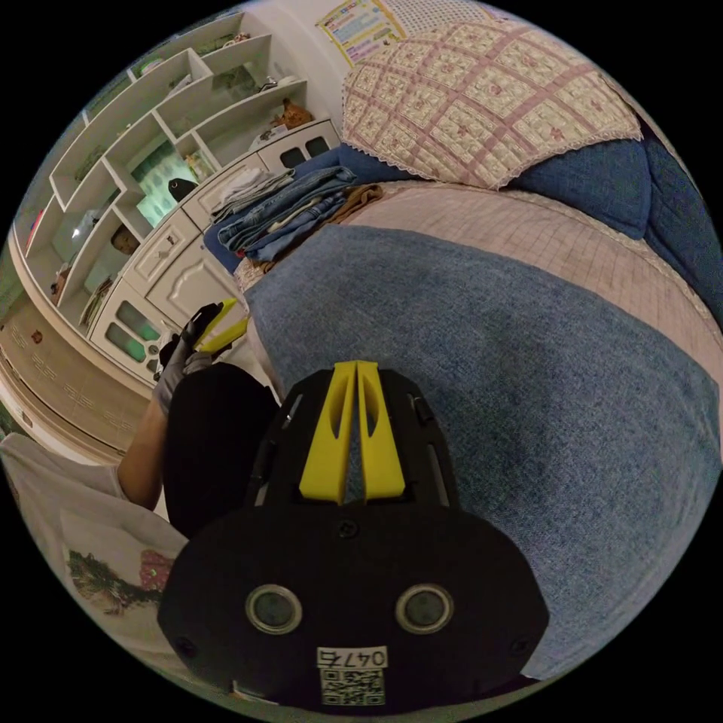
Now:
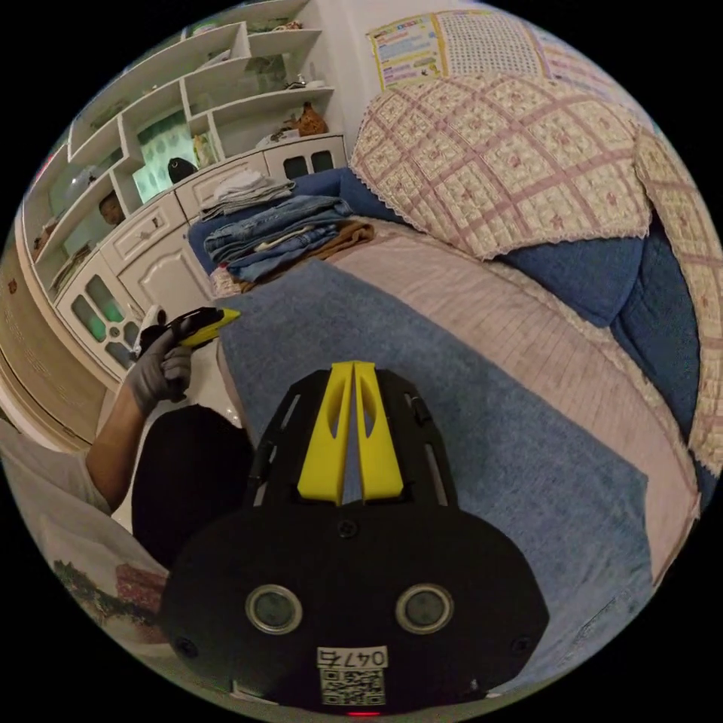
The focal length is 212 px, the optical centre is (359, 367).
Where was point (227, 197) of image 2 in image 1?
[233, 197]
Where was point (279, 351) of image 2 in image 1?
[303, 305]
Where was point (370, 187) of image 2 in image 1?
[367, 152]
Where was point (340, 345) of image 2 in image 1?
[364, 283]
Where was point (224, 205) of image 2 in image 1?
[231, 205]
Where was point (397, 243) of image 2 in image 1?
[407, 194]
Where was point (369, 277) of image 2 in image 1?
[384, 224]
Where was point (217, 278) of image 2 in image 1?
[240, 272]
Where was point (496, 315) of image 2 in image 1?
[525, 229]
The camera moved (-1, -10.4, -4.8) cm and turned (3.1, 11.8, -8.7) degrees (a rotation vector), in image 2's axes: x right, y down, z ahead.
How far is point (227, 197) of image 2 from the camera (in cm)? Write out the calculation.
In image 1: (233, 197)
Lens distortion: too large to triangulate
Estimated depth ≈ 78.1 cm
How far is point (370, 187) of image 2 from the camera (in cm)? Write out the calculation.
In image 1: (367, 152)
Lens distortion: too large to triangulate
Estimated depth ≈ 79.5 cm
